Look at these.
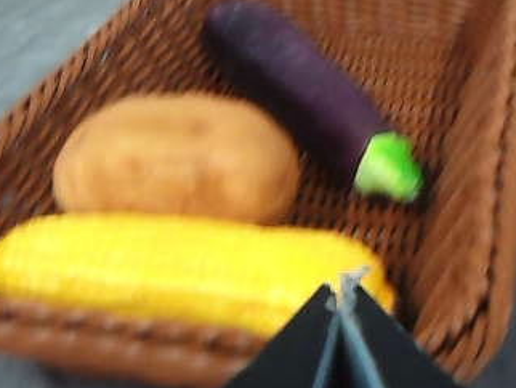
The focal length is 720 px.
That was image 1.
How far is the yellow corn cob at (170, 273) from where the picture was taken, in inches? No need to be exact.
9
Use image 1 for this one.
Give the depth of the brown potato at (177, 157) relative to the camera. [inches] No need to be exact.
10
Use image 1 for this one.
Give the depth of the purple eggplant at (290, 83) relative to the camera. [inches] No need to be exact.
12
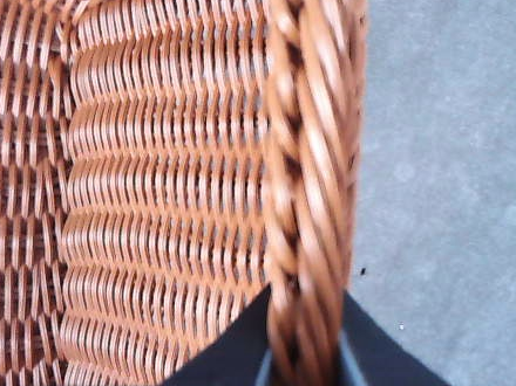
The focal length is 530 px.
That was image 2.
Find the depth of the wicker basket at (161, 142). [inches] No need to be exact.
9
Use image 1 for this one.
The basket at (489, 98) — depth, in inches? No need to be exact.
10
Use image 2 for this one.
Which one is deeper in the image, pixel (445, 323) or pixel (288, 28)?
pixel (445, 323)
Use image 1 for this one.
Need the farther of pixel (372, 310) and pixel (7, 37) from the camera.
pixel (7, 37)
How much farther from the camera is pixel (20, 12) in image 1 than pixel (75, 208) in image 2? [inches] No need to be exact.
10
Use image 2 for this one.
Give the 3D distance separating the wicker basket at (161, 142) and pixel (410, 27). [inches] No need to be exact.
6
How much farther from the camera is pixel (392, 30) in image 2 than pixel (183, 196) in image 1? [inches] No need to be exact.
2
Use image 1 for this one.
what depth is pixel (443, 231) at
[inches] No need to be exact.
10
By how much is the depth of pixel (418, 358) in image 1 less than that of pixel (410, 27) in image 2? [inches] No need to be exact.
8
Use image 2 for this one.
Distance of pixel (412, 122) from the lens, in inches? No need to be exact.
11
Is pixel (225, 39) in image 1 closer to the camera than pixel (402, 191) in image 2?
No
